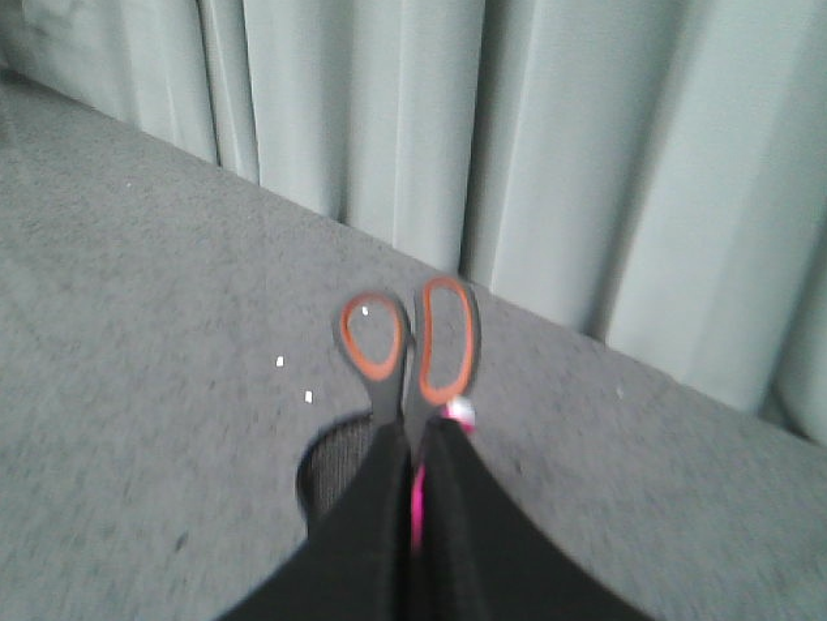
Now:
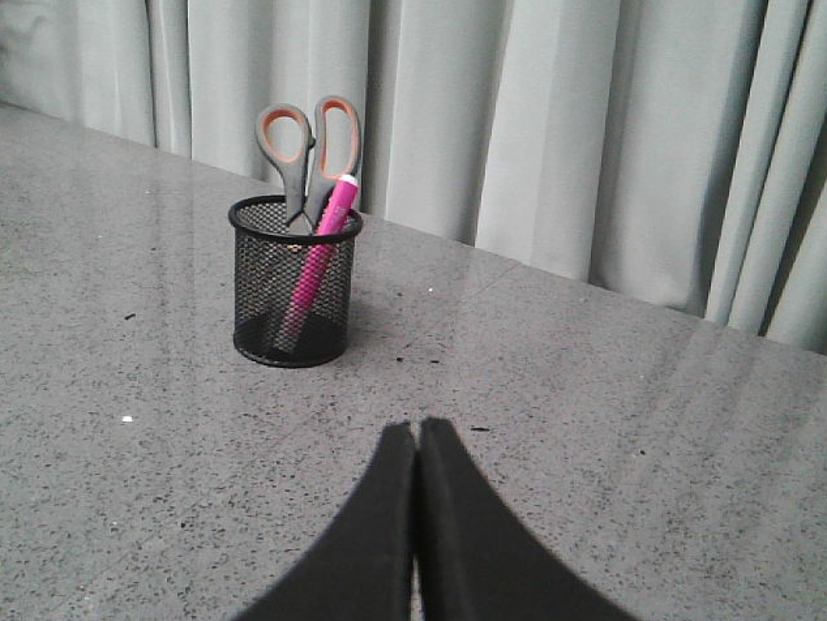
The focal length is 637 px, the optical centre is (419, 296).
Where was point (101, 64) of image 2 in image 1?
[150, 63]
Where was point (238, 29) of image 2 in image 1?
[308, 45]
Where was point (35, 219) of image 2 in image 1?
[76, 334]
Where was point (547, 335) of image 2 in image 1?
[724, 560]
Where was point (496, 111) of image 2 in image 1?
[653, 187]
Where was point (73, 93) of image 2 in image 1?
[124, 90]
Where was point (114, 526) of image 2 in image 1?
out of view
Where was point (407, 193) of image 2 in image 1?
[521, 269]
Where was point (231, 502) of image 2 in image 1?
out of view
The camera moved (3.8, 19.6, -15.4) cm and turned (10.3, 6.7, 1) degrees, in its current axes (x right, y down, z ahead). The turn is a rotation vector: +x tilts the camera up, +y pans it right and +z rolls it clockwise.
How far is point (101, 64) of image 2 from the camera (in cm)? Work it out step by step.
In image 1: (150, 63)
Lens distortion: small
With the camera's turn undone = (150, 63) rotated by (-10.3, -6.7, -1) degrees = (70, 182)
Disparity in y = 182 - 64 = 118 px
Pixels from centre = 182 - 296 = -114 px
Depth = (focal length · move down - pixels from centre · move ahead) / disparity = (637 · 19.6 - (-114) · (-15.4)) / 118 = (12485.2 - 1755.6) / 118 = 10729.6 / 118 = 90.9 cm
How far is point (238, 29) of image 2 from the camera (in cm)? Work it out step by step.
In image 1: (308, 45)
Lens distortion: small
With the camera's turn undone = (308, 45) rotated by (-10.3, -6.7, -1) degrees = (234, 168)
Disparity in y = 168 - 29 = 139 px
Pixels from centre = 168 - 296 = -128 px
Depth = (focal length · move down - pixels from centre · move ahead) / disparity = (637 · 19.6 - (-128) · (-15.4)) / 139 = (12485.2 - 1971.2) / 139 = 10514 / 139 = 75.6 cm
